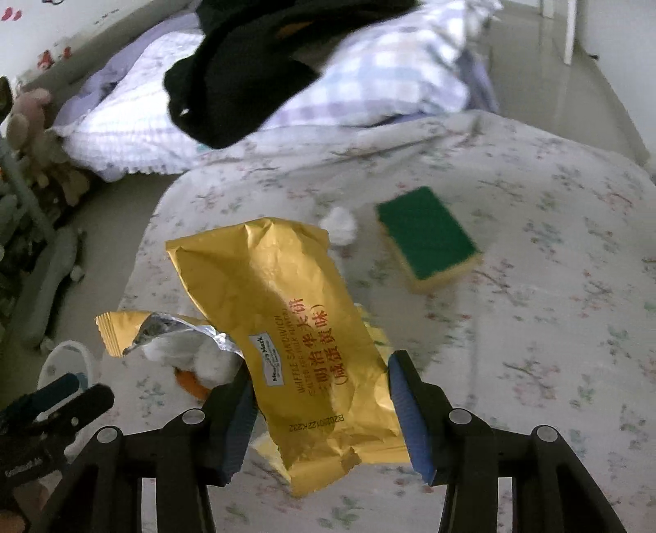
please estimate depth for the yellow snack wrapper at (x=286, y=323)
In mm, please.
97 mm
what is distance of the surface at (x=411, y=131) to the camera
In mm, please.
257 mm
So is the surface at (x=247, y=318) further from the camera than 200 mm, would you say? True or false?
false
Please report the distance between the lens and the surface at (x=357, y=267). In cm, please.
25.7 cm
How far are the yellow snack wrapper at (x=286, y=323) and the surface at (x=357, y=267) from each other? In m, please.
0.167 m
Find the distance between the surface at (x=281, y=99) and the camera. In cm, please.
27.8 cm
